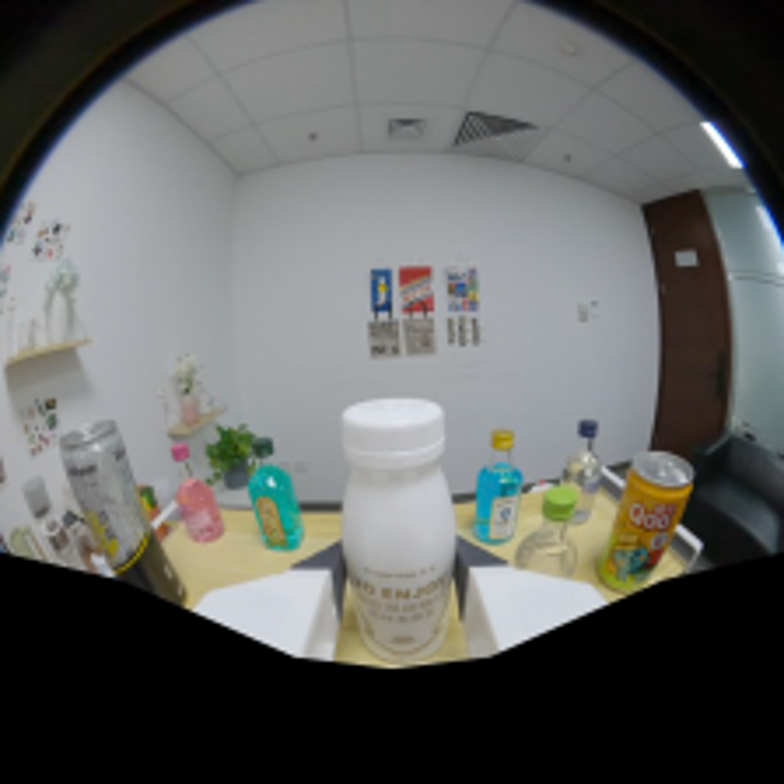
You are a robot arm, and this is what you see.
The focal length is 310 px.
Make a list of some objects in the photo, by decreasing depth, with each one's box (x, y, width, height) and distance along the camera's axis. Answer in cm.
1. green potted plant: [206, 424, 50, 66], 123.8 cm
2. pink liquid bottle: [172, 444, 52, 98], 22.7 cm
3. teal liquid bottle: [248, 438, 56, 112], 22.3 cm
4. clear bottle with blue cap: [560, 420, 42, 105], 22.3 cm
5. blue liquid bottle: [472, 430, 53, 116], 22.2 cm
6. clear bottle with green cap: [514, 486, 64, 92], 13.1 cm

